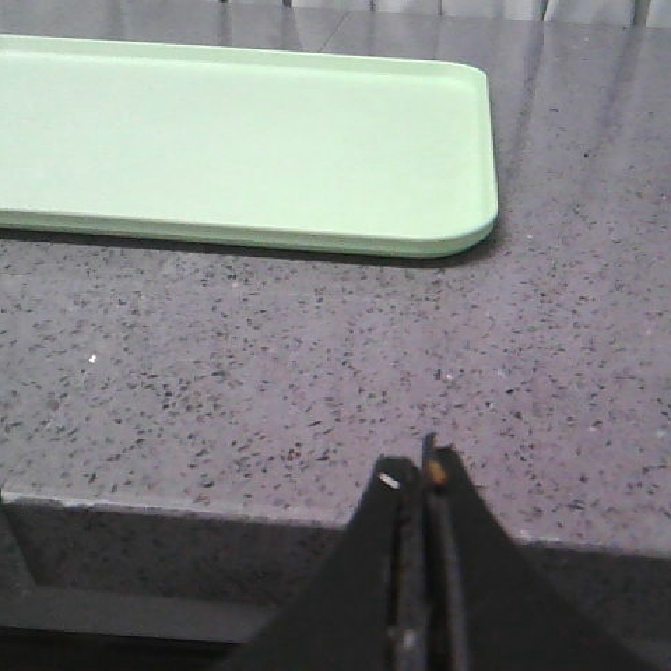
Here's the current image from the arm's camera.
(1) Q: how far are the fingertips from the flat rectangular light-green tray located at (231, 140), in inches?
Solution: 12.1 in
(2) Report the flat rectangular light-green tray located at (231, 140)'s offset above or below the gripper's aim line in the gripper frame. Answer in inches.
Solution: up 1.2 in
